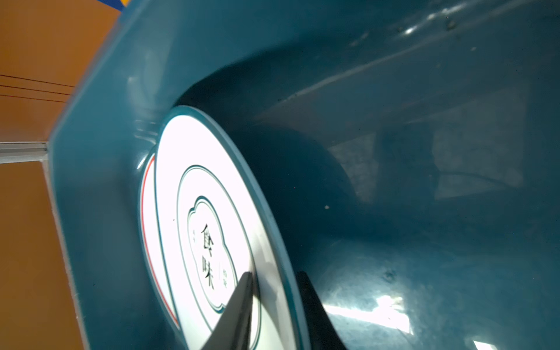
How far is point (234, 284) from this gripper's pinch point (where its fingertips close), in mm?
37

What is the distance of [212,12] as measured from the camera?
66 millimetres

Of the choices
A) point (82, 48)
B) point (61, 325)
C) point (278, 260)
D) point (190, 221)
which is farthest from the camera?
point (61, 325)

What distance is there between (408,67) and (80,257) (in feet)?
0.88

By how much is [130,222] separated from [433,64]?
0.26m

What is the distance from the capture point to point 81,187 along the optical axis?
0.579 feet

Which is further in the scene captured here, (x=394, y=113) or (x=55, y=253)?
(x=55, y=253)

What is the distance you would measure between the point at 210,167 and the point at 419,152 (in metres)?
0.10

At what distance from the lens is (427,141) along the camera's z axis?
83 mm

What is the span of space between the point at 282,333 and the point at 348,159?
0.253 feet

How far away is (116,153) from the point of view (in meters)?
0.18

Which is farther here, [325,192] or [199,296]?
[199,296]

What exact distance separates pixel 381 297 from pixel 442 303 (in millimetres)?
25

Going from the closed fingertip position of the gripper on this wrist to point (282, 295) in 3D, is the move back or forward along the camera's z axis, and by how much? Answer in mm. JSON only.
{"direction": "back", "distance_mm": 24}

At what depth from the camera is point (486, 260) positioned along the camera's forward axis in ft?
0.26

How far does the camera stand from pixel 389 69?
84mm

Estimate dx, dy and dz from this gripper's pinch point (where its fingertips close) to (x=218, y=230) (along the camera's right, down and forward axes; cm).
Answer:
(-3.3, -1.5, 2.8)

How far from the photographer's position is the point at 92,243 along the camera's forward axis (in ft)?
0.59

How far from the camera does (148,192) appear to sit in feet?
0.61

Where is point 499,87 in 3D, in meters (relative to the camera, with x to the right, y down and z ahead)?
(0.080, -0.027, 0.069)

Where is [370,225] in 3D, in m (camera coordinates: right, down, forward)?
(0.049, 0.027, 0.100)

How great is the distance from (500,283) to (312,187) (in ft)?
0.27

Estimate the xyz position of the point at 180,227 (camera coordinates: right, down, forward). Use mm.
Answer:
(-78, 45, 163)

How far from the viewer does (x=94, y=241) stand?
7.17 inches

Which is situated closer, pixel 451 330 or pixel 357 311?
pixel 451 330

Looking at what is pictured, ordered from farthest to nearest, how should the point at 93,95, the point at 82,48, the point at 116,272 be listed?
the point at 82,48
the point at 116,272
the point at 93,95

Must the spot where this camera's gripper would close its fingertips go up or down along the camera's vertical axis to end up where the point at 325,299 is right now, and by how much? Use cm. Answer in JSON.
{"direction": "down", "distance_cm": 2.3}
